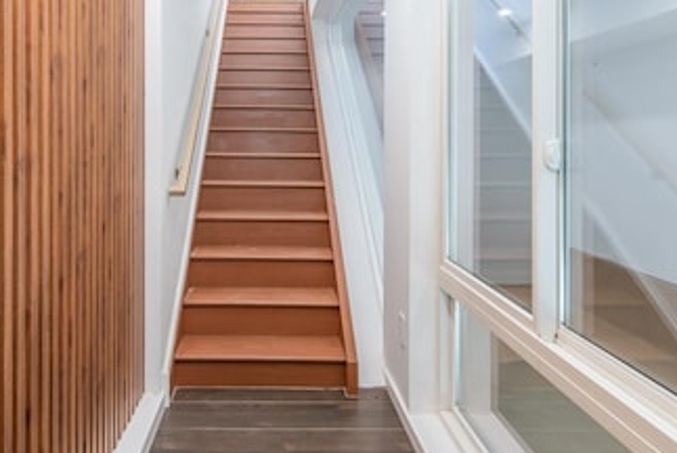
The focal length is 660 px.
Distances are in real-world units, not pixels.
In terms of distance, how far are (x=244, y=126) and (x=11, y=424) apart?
3.82 meters

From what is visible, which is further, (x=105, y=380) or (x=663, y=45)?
(x=105, y=380)

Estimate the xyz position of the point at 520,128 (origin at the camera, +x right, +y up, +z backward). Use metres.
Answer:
(0.56, 0.31, -2.08)

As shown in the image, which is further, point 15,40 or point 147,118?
point 147,118

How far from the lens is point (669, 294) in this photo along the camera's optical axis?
1375 mm

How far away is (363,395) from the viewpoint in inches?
130

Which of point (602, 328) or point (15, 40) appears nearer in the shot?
point (15, 40)

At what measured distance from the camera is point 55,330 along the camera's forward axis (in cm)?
170

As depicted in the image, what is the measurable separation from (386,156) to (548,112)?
1.61 m

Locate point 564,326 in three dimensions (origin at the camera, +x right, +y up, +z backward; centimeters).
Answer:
(58, -25, -182)

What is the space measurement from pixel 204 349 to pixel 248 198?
1328 mm

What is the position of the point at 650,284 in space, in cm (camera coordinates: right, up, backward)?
(63, -11, -144)

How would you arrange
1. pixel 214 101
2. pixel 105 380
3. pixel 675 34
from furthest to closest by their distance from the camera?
pixel 214 101, pixel 105 380, pixel 675 34

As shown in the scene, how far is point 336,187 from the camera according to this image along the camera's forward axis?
4619mm

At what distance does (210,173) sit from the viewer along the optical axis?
449cm

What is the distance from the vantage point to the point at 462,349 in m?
2.81

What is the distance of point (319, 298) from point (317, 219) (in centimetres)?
64

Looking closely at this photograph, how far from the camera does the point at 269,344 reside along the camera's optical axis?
345 cm

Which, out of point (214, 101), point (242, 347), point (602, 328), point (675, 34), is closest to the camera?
point (675, 34)

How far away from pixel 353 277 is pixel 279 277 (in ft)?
1.58

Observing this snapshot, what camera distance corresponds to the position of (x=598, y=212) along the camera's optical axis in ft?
5.44

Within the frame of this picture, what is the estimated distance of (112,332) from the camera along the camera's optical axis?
2.33m

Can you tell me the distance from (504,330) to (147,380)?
1.66m
